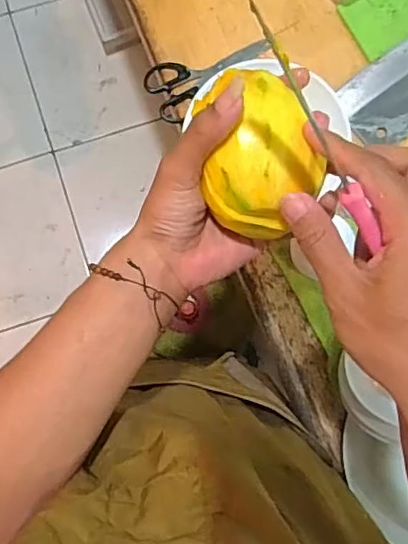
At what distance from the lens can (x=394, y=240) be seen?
0.29 metres

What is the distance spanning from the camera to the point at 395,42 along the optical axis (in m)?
0.63

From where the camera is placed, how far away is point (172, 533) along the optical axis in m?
0.31

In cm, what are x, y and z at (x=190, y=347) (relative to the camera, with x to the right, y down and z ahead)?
(-2.5, 12.4, 92.5)

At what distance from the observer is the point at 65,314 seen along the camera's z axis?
0.36 meters

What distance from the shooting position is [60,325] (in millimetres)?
357

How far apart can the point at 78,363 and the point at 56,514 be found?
0.09 m

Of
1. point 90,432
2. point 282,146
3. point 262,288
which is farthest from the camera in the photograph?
point 262,288

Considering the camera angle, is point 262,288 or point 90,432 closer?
point 90,432

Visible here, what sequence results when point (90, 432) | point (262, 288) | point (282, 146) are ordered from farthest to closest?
point (262, 288), point (90, 432), point (282, 146)

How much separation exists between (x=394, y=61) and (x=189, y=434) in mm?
483

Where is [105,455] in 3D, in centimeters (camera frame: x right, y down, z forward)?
(-7.3, 13.3, 40.4)

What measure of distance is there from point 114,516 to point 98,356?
0.09 meters

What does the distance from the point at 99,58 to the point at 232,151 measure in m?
1.23

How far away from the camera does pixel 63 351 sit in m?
0.35

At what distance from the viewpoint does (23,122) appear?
1.40 metres

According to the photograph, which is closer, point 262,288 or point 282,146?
point 282,146

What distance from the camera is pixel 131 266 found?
360mm

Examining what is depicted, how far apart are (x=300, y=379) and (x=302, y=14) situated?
0.41m

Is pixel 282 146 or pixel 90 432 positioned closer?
pixel 282 146

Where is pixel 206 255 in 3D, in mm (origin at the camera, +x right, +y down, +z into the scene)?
(1, -12, 368)

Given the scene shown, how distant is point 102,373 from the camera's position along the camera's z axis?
358 mm

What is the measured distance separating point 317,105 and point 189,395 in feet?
1.04
